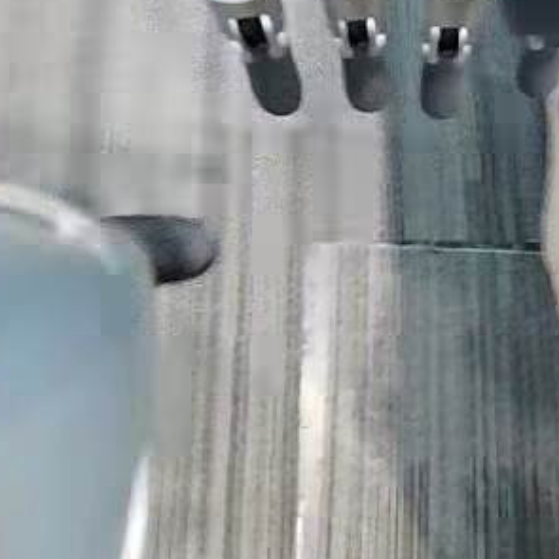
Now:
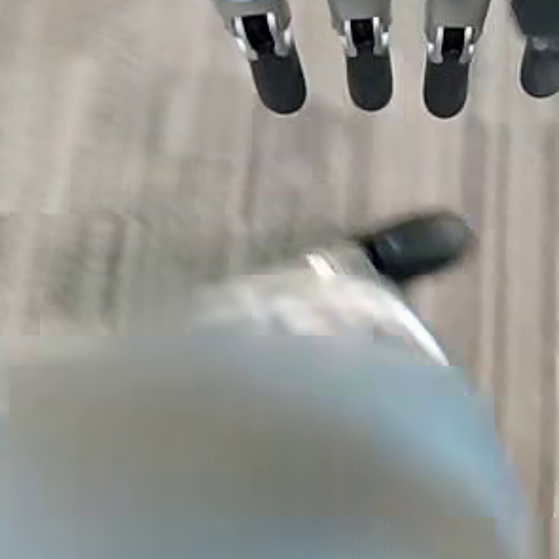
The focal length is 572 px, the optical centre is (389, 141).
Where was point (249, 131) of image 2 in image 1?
out of view
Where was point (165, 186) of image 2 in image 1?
out of view
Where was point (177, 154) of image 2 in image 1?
out of view
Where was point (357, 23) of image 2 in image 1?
on the gripper
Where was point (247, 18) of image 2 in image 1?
on the gripper
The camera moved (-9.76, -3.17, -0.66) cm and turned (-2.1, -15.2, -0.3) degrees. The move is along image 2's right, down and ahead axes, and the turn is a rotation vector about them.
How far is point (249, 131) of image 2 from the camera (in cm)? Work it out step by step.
Match in image 1: out of view, so can't triangulate
Depth ~ 59.4 cm
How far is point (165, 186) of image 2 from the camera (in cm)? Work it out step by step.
Match in image 1: out of view, so can't triangulate
Depth ~ 58.2 cm
